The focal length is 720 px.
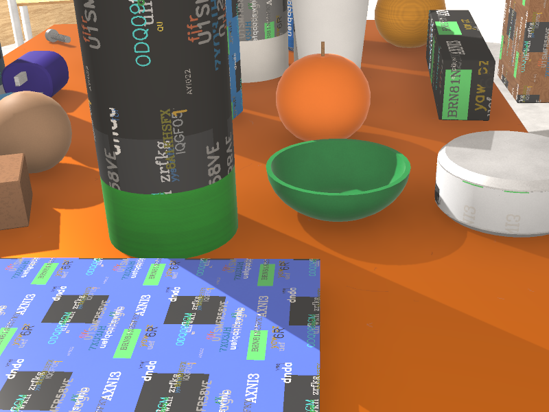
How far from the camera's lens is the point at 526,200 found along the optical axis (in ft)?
1.27

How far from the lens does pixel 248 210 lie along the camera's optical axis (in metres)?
0.44

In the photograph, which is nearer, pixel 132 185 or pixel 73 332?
pixel 73 332

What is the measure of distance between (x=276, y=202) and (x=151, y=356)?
0.587 ft

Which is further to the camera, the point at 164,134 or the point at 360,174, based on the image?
the point at 360,174

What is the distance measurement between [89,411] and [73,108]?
0.42 metres

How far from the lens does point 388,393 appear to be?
291mm

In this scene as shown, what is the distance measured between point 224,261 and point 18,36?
1637 millimetres

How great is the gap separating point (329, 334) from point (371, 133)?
0.856ft

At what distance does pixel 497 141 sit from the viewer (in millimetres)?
439

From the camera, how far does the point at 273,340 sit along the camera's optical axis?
0.30m

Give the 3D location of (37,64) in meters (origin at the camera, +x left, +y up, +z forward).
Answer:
(0.209, 0.125, 0.633)

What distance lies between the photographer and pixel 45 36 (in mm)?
860

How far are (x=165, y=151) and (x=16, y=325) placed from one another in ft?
0.36

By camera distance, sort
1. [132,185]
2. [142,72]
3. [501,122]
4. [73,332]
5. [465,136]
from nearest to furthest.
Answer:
[73,332], [142,72], [132,185], [465,136], [501,122]

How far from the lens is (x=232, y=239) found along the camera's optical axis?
41.1 cm

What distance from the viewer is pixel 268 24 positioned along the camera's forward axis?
0.67 m

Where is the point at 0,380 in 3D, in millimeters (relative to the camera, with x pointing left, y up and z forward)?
(108, -69, 283)

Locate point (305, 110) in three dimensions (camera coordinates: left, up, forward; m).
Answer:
(-0.022, 0.067, 0.504)

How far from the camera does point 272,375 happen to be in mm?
280

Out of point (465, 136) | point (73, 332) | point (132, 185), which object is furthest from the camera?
point (465, 136)

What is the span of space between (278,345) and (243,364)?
0.02 m
